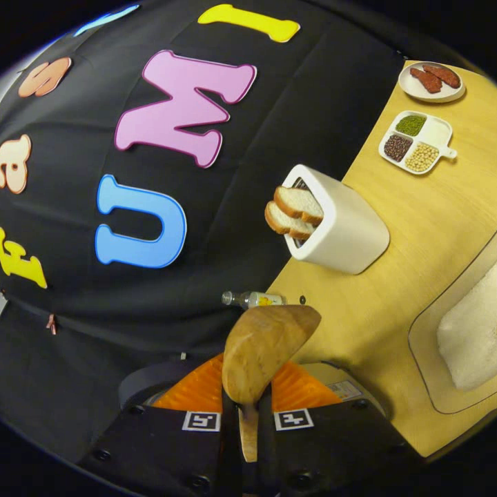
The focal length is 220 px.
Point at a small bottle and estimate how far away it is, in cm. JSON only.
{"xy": [250, 299], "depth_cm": 58.5}
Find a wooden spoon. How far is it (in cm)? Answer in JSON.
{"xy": [259, 340], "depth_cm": 8.7}
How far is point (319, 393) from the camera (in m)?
0.08
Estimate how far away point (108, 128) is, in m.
0.40
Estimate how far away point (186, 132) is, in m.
0.45
